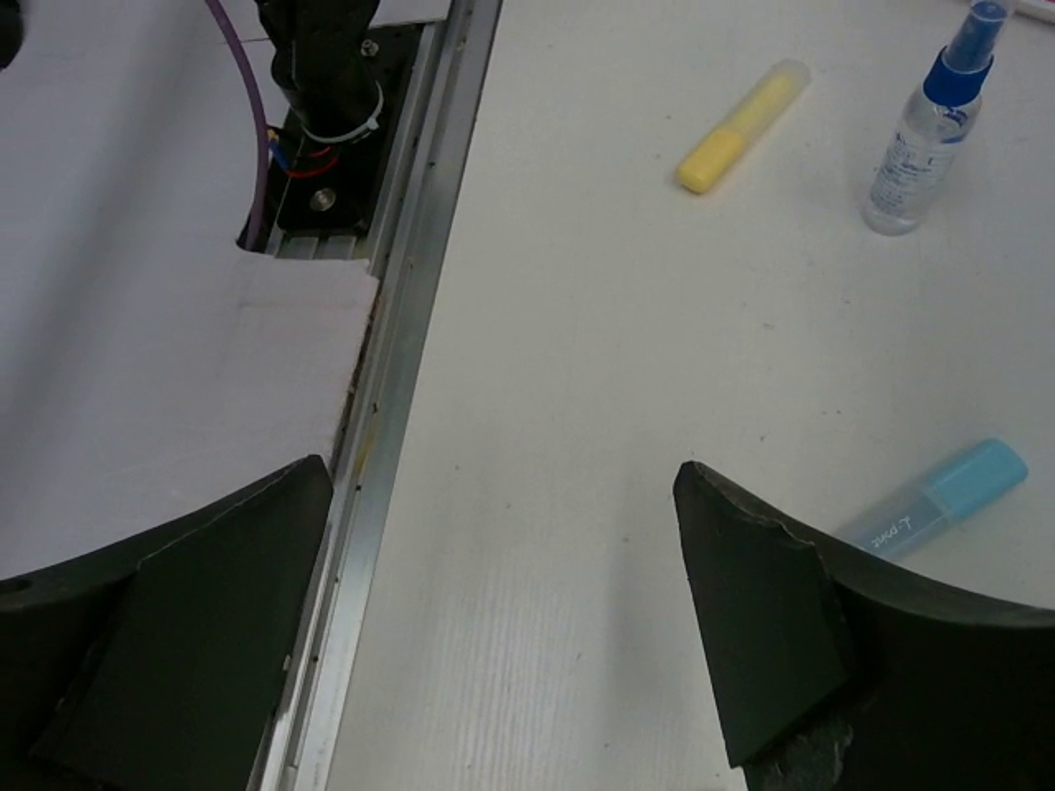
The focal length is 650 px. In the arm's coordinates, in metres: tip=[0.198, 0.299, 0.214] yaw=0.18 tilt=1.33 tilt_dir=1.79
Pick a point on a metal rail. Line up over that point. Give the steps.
Metal rail: pixel (396, 379)
Spot straight below the gripper: (580, 603)
Offset right in the picture ≈ -0.115 m
Offset up in the picture ≈ 0.140 m
Picture right, in the arm's axes = (cos(yaw), sin(yaw)) = (cos(0.18), sin(0.18)) = (0.984, 0.179)
Picture up, in the arm's axes = (-sin(yaw), cos(yaw)) = (-0.179, 0.984)
Move = offset right * picture right + offset up * picture up = -0.115 * (0.984, 0.179) + 0.140 * (-0.179, 0.984) = (-0.138, 0.117) m
Goal = tip + move = (0.198, 0.299) + (-0.138, 0.117) = (0.060, 0.416) m
Distance to move = sqrt((-0.138)^2 + 0.117^2) = 0.181 m
Lined up already (within 0.02 m)? 0.181 >= 0.02, so no
